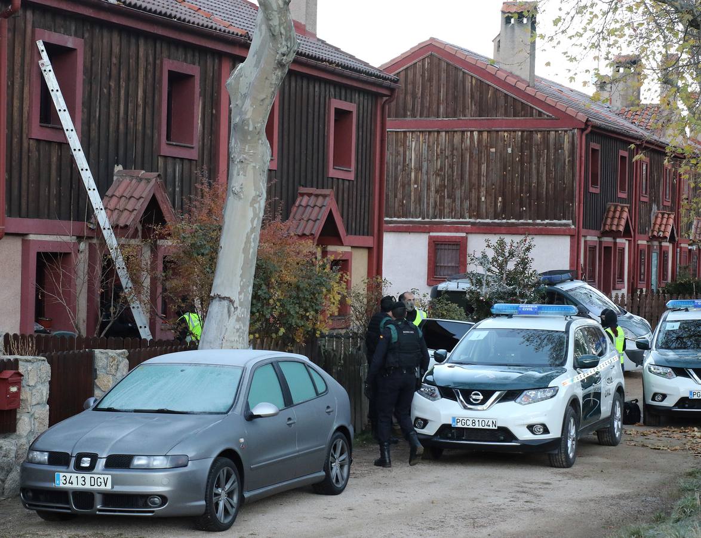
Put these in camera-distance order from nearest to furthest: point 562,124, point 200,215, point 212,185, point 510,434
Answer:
1. point 510,434
2. point 200,215
3. point 212,185
4. point 562,124

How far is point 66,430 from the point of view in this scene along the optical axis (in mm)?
8836

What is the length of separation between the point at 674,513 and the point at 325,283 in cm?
634

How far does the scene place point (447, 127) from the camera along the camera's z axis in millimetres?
34188

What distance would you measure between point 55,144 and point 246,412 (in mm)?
7796

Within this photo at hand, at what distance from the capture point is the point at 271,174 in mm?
20344

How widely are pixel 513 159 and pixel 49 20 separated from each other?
2039 cm

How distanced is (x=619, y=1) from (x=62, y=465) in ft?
40.8

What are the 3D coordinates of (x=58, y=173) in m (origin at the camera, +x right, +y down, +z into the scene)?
(-4.21, -1.38, 15.57)

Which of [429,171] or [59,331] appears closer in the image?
[59,331]

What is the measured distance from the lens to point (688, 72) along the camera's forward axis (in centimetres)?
1961

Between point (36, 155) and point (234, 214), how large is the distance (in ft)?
14.0

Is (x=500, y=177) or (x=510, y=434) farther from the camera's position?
(x=500, y=177)

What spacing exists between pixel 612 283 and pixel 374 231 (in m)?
16.4

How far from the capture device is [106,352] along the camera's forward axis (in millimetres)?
11633

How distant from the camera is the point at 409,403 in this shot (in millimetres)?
12555

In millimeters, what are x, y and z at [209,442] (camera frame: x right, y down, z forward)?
(-1119, 1375, 8570)

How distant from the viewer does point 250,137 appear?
40.4 feet

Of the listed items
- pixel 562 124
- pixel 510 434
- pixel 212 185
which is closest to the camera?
pixel 510 434

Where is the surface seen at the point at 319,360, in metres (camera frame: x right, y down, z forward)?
(-0.42, 1.24, 14.78)

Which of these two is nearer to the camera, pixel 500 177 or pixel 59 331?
pixel 59 331

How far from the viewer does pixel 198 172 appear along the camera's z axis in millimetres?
17656

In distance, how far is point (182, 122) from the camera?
60.6ft
